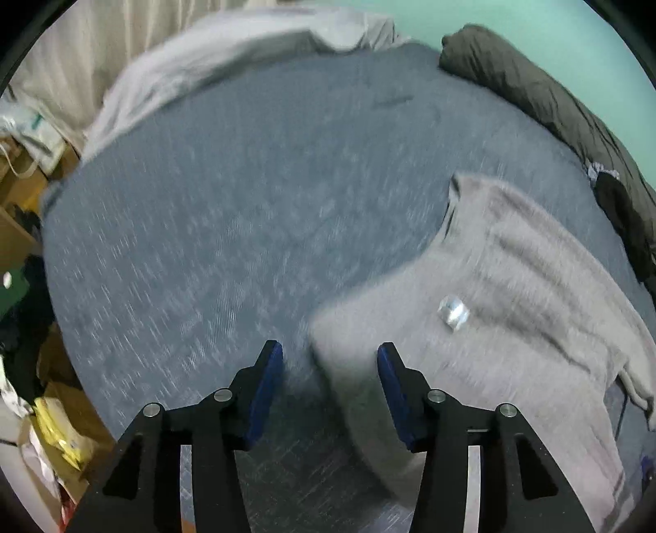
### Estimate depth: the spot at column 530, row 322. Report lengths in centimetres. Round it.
17

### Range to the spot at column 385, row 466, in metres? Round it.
0.13

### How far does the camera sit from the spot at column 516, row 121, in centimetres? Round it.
44

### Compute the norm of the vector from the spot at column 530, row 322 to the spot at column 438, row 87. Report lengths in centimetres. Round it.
61

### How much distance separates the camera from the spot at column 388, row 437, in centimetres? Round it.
14

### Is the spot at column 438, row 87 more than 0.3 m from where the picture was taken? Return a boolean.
true

